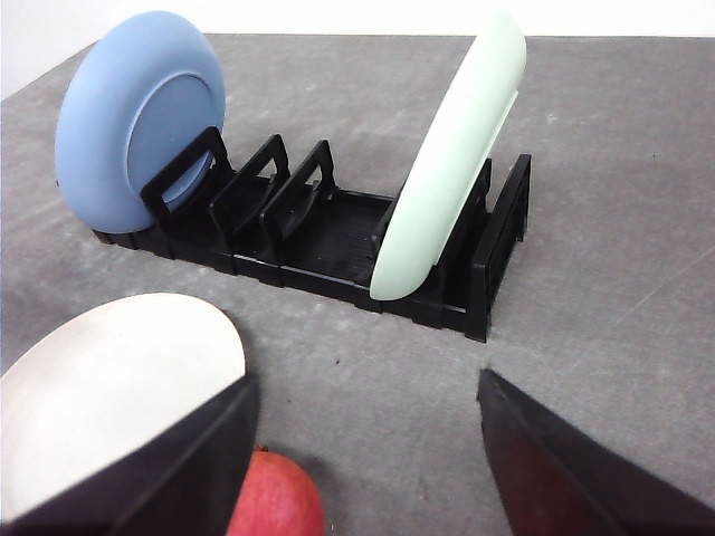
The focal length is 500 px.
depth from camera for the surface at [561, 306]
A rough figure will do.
37cm

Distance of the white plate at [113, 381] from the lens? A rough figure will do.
39cm

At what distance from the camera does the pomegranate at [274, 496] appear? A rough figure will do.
24cm

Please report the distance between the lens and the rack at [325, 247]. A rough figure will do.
45cm

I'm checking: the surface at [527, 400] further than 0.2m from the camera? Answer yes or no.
no

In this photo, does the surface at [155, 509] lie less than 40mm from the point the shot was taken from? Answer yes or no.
no

